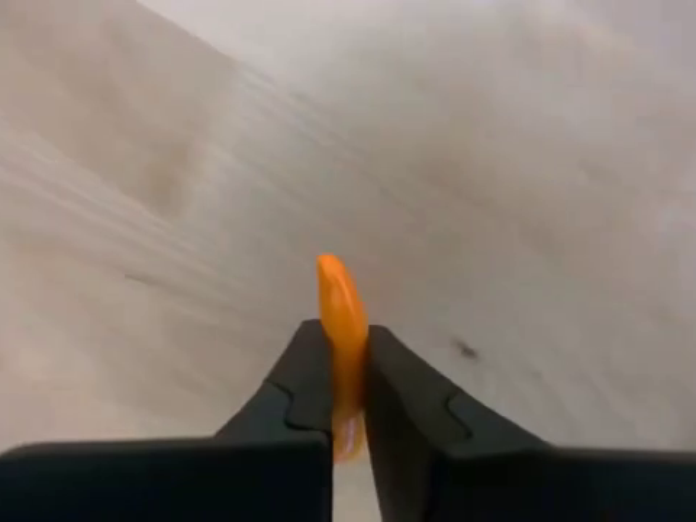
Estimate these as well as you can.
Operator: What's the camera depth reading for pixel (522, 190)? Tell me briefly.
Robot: It's 11.7 cm away.
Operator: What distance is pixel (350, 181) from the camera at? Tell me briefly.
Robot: It's roughly 12.2 cm from the lens.
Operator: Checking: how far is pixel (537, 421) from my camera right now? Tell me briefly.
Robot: About 13.7 cm from the camera.
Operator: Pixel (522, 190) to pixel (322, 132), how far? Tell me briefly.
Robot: About 5.1 cm, straight-line.
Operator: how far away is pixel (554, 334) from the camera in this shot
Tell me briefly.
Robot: Pixel (554, 334) sits about 12.8 cm away.
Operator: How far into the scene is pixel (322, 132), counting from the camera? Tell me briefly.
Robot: It's 11.9 cm away.
